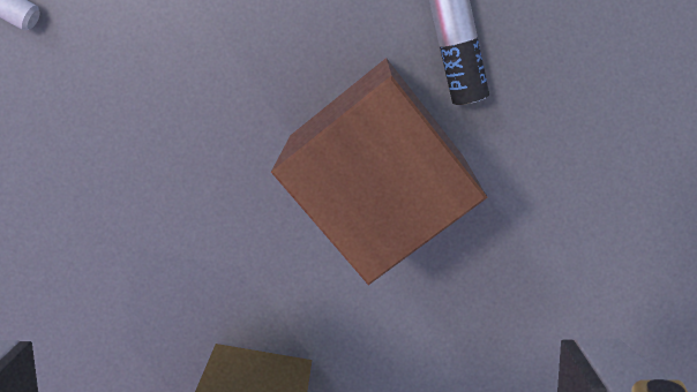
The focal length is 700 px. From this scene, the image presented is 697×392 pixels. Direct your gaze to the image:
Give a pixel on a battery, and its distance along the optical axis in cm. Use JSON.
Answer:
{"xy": [458, 42], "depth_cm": 18.5}

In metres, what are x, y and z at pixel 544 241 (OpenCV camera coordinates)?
(0.059, 0.014, 0.211)

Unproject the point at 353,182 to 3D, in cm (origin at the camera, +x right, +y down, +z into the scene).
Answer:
(0.1, -0.3, 16.1)

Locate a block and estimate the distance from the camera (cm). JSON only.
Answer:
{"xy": [377, 173], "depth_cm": 16.0}

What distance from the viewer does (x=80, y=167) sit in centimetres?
20.8

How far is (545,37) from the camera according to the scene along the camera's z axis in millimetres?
194

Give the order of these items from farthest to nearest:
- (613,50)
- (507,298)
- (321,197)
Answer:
(507,298), (613,50), (321,197)

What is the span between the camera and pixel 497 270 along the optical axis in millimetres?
214

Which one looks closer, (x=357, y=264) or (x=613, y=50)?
(x=357, y=264)

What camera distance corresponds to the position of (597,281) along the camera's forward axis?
214mm

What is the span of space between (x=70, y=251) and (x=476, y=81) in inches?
5.20

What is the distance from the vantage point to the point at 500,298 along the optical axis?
0.711 ft

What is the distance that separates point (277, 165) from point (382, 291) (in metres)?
0.070

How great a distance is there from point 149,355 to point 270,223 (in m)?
0.061

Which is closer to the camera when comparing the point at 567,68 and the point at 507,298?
the point at 567,68

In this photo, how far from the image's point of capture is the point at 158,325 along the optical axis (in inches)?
8.74

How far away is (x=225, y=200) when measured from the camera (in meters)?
0.210

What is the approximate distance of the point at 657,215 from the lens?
0.682 ft
